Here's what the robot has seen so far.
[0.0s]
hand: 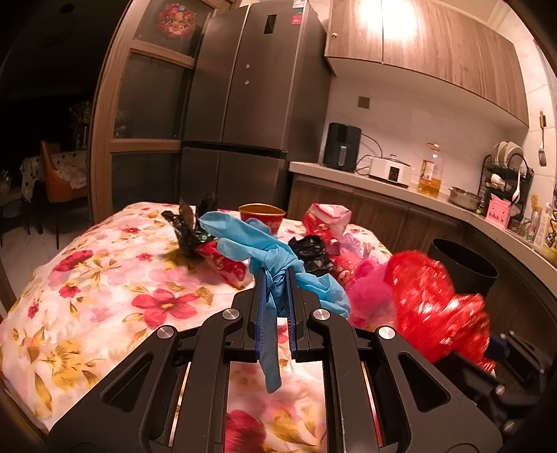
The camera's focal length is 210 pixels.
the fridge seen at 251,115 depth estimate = 37 in.
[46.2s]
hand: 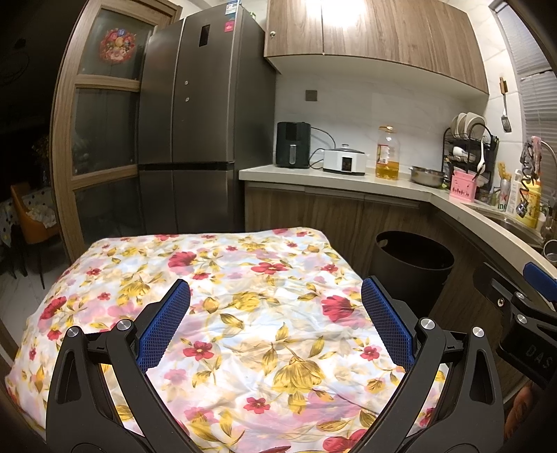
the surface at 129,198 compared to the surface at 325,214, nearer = The surface at 325,214.
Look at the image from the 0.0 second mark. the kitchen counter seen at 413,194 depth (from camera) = 33 in.
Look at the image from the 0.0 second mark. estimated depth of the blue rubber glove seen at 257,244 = 5 in.
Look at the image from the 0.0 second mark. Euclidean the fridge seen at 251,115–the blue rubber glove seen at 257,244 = 39 in.
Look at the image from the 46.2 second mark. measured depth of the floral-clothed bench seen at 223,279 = 16 in.
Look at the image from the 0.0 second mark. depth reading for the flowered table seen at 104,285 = 8 in.
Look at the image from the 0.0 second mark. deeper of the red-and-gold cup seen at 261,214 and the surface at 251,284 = The red-and-gold cup seen at 261,214.
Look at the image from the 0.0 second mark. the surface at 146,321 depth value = 7 in.
